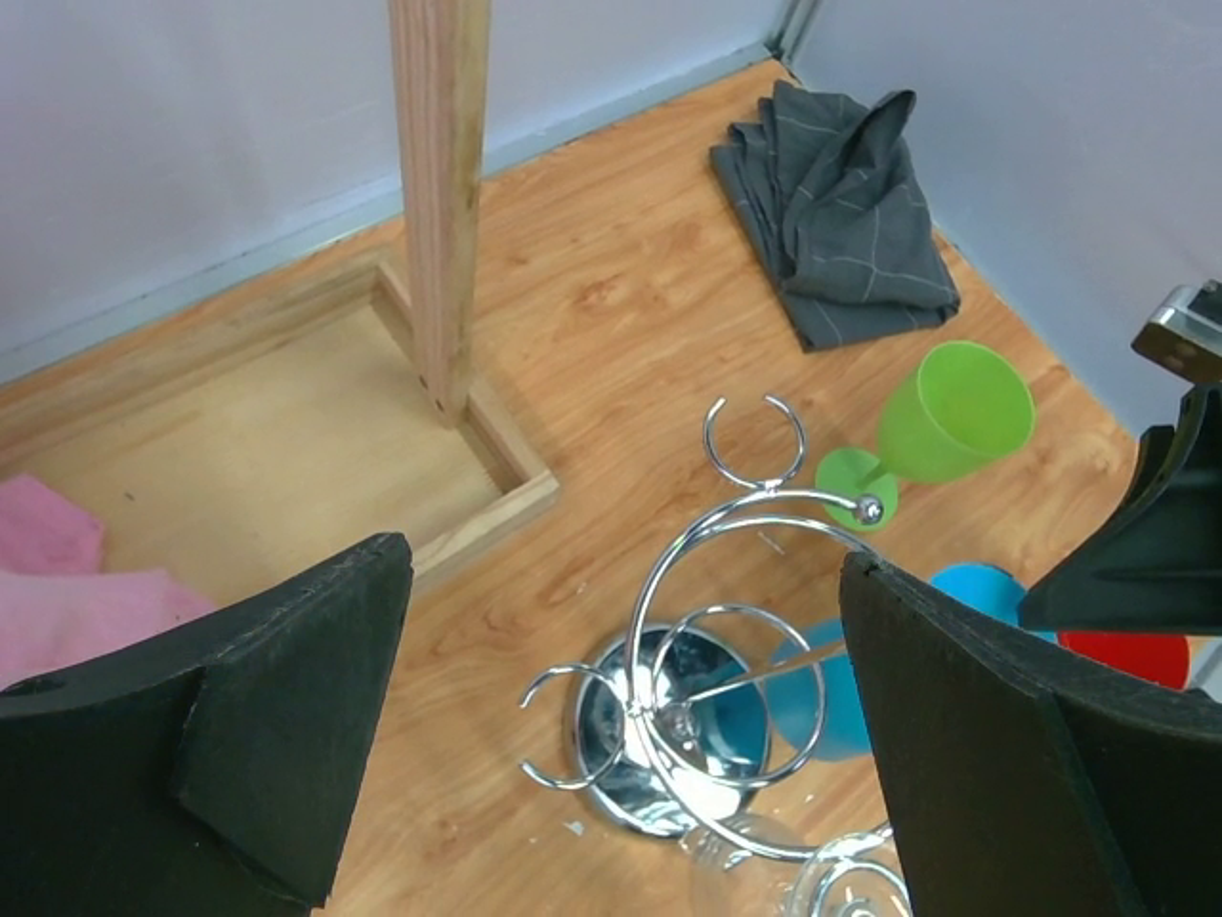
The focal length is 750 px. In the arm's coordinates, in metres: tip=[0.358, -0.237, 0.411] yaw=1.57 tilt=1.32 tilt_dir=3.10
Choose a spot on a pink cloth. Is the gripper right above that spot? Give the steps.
Pink cloth: at (69, 612)
Spot straight below the gripper: (516, 739)
Offset right in the picture ≈ -0.185 m
Offset up in the picture ≈ 0.018 m
Picture right, in the arm's axes = (cos(yaw), sin(yaw)) = (cos(1.57), sin(1.57)) = (0.001, 1.000)
Picture up, in the arm's axes = (-sin(yaw), cos(yaw)) = (-1.000, 0.001)
Move = offset right × picture right + offset up × picture up = -0.185 × (0.001, 1.000) + 0.018 × (-1.000, 0.001) = (-0.018, -0.185) m
New position = tip + move = (0.358, -0.237) + (-0.018, -0.185) = (0.340, -0.422) m
Distance to move = √((-0.018)² + (-0.185)²) = 0.186 m
Lined up (within 0.02 m)? 0.186 ≥ 0.02, so no
